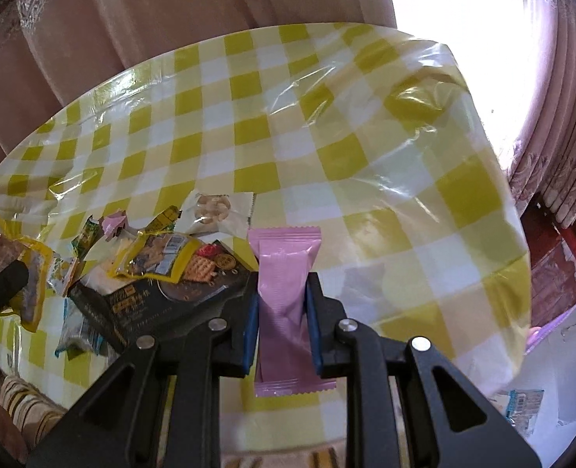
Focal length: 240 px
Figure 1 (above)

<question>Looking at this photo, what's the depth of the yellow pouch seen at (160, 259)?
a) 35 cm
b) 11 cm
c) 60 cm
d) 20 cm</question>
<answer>d) 20 cm</answer>
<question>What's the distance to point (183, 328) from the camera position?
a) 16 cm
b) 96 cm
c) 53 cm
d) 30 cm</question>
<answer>a) 16 cm</answer>
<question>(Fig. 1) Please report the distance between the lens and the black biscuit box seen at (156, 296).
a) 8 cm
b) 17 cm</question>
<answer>b) 17 cm</answer>
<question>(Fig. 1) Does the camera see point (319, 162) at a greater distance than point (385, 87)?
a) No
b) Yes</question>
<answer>b) Yes</answer>
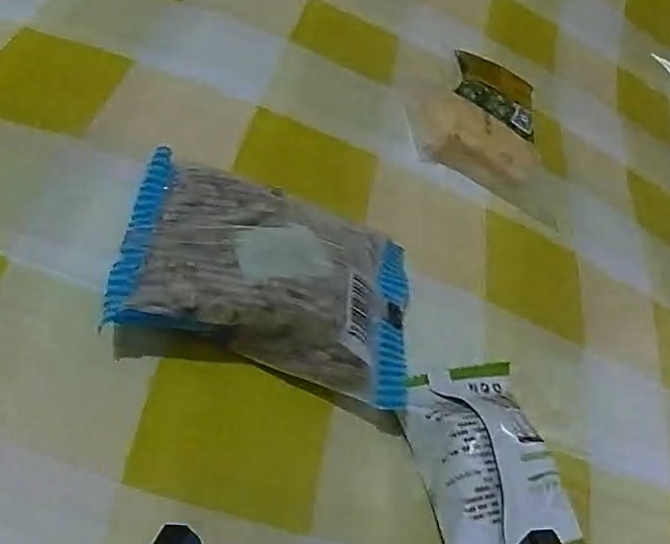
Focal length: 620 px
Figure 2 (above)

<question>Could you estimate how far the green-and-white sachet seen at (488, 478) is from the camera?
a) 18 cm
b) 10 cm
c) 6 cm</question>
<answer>a) 18 cm</answer>
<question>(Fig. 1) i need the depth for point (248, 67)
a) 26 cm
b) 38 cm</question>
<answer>b) 38 cm</answer>
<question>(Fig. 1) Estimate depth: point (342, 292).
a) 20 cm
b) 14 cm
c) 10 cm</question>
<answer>a) 20 cm</answer>
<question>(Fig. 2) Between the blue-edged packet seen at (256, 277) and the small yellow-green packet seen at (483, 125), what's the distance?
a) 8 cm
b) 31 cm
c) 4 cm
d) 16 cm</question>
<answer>d) 16 cm</answer>
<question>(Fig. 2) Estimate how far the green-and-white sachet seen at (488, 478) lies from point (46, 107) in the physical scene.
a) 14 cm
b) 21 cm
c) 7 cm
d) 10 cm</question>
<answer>b) 21 cm</answer>
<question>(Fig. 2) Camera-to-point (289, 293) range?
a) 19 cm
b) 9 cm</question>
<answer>a) 19 cm</answer>
